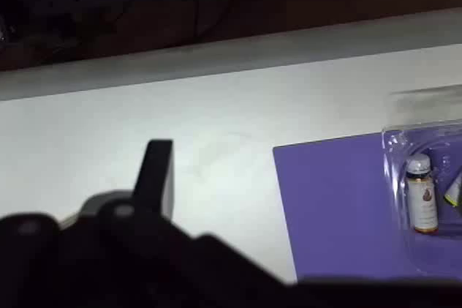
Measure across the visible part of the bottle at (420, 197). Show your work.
Actual size ≈ 8.6 cm
Edge pixels: (418, 153), (423, 232)
Apparent size = √((423 − 418)² + (232 − 153)²) = 79 px
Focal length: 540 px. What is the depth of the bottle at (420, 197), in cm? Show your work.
Distance = focal length × actual size / apparent size = 540 × 8.6 / 79 = 58.8 cm
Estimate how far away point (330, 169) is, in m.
0.59
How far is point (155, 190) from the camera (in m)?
0.13
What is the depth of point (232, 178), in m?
0.61
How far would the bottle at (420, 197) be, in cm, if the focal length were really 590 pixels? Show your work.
Distance = focal length × actual size / apparent size = 590 × 8.6 / 79 = 64.2 cm
